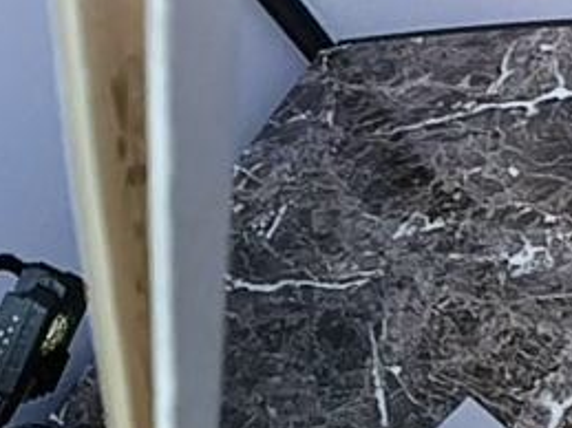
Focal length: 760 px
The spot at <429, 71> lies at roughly 70.0 cm from the camera.
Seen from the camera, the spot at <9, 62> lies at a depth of 70.0 cm.
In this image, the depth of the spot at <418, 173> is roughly 60.9 cm.
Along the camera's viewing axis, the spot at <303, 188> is 69.9 cm out.
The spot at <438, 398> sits 44.7 cm from the camera.
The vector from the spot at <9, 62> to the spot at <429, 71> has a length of 40.2 cm.
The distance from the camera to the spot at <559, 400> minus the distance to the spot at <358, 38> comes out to -48.4 cm.
